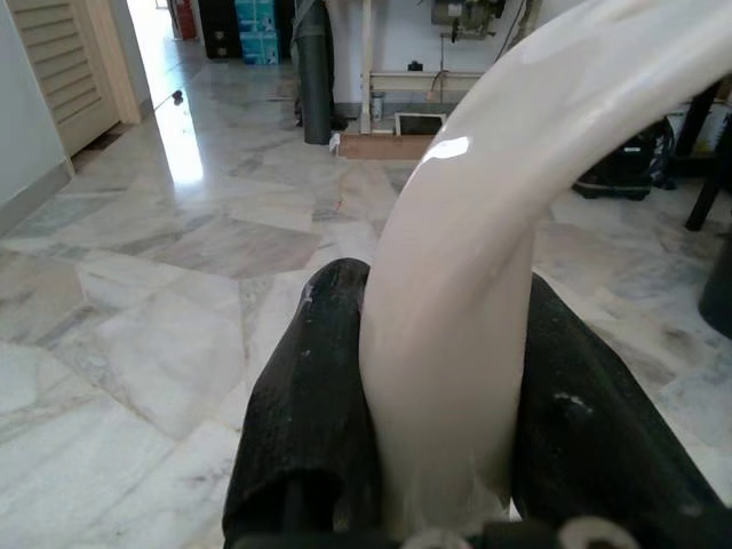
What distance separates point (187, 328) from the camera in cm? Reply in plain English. Around 104.9 cm.
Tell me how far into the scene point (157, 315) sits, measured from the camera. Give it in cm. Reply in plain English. That's 108.4 cm.
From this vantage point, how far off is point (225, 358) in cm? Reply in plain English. Depth: 97.7 cm.
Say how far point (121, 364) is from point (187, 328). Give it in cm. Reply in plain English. It's about 15.0 cm.
